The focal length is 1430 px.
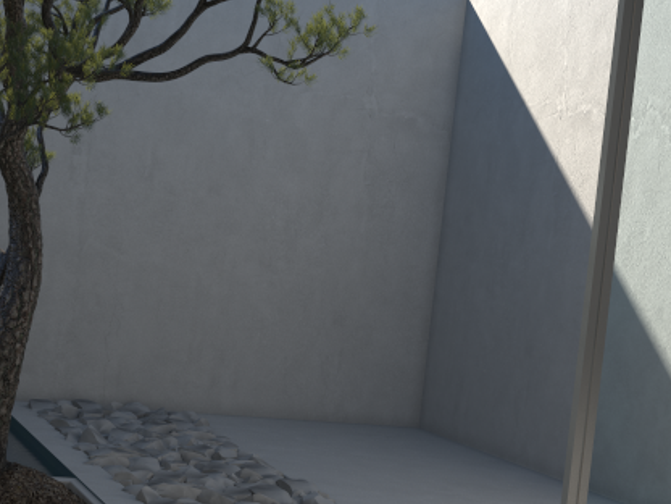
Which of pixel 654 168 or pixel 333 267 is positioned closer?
pixel 654 168

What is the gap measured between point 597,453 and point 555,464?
4.95 m

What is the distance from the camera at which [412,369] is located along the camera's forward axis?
29.8 feet

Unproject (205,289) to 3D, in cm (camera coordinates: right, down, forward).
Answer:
(-78, 23, 855)

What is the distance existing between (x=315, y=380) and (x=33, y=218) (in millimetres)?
3812

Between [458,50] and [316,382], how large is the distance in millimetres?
2274

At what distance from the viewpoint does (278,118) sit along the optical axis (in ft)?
28.5

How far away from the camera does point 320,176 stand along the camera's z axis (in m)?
8.79

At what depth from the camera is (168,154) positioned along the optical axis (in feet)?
27.6

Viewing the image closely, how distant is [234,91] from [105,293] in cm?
144

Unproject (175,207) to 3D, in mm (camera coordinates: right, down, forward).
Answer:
(-957, -263, 8450)

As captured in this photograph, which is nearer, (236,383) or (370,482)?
(370,482)

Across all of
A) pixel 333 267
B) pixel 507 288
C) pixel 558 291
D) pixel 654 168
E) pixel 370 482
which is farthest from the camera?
pixel 333 267

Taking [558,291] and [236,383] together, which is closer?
[558,291]

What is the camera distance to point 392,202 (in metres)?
8.98

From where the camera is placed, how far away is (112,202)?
27.3 feet

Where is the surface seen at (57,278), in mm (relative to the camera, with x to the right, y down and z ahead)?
(-1618, 155, 8208)

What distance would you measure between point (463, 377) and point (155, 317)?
6.18 ft

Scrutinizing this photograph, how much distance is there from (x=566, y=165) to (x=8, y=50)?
368 centimetres

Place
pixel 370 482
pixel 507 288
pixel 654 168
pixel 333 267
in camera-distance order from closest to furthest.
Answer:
pixel 654 168, pixel 370 482, pixel 507 288, pixel 333 267

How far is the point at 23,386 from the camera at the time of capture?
321 inches

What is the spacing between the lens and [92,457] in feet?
21.1

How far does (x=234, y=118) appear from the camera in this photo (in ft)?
28.1
